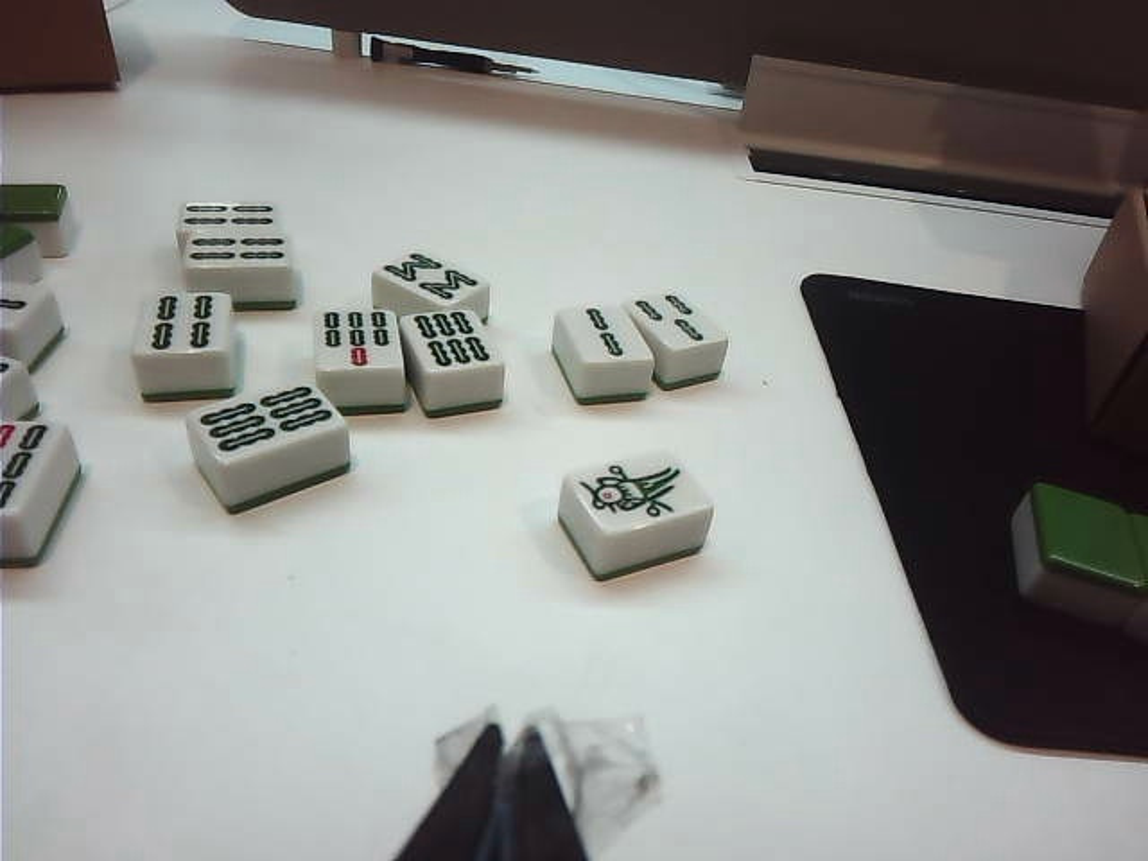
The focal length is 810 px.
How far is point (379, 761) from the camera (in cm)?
21.3
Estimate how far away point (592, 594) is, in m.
0.265
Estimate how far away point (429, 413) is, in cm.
32.5
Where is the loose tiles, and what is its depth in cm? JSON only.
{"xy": [632, 512], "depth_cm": 26.6}
